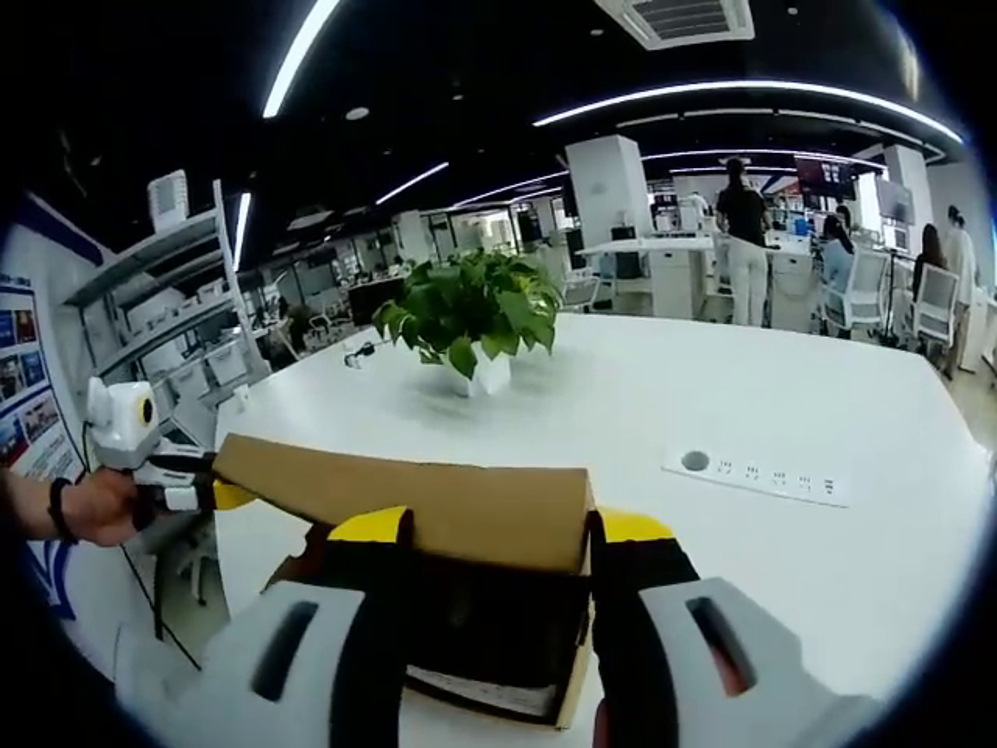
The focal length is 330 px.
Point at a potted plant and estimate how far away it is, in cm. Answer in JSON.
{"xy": [465, 312], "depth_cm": 57.4}
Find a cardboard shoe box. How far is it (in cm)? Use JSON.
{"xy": [510, 561], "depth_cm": 9.8}
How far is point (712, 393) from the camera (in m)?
0.503
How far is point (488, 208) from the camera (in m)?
5.601
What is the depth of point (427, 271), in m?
0.542
